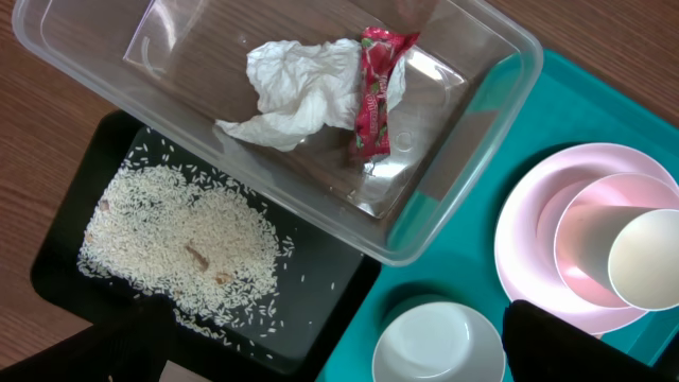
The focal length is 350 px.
[request] camera to point 59,59 distance pls
[reply] 22.8 cm
[request] Can you measure point 606,211 to point 300,176?
[reply] 25.7 cm
[request] Depth to point 532,61, please.
[reply] 22.9 cm
